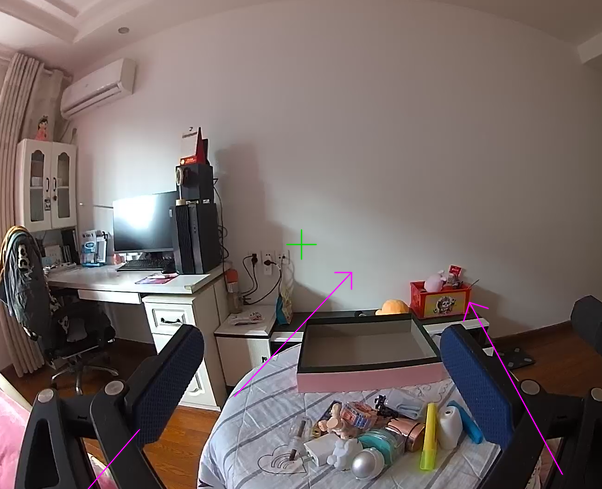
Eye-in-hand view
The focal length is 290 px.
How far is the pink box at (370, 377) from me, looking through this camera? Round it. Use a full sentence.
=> From where the picture was taken, the pink box at (370, 377) is about 0.5m away.
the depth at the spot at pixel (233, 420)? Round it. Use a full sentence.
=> Looking through the camera, the spot at pixel (233, 420) is about 0.4m away.
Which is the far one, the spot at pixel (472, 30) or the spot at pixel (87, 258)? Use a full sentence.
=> From the camera's viewpoint, the farther of the spot at pixel (472, 30) and the spot at pixel (87, 258) is the spot at pixel (87, 258).
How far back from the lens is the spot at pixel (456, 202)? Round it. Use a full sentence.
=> The spot at pixel (456, 202) appears at a camera distance of 1.6m.
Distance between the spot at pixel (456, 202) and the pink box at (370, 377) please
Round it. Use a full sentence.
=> As the crow flies, the spot at pixel (456, 202) to the pink box at (370, 377) is 1.5m.
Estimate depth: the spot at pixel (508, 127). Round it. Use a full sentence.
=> Measured from the camera, the spot at pixel (508, 127) is 1.5m away.
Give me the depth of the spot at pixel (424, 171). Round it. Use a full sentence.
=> The distance between the lens and the spot at pixel (424, 171) is 1.6m.
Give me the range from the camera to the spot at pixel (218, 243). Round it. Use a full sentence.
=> Seen from the camera, the spot at pixel (218, 243) lies at a depth of 1.7m.
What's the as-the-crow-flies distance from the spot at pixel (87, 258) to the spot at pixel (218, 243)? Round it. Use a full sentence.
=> The direct distance between the spot at pixel (87, 258) and the spot at pixel (218, 243) works out to 1.3m.
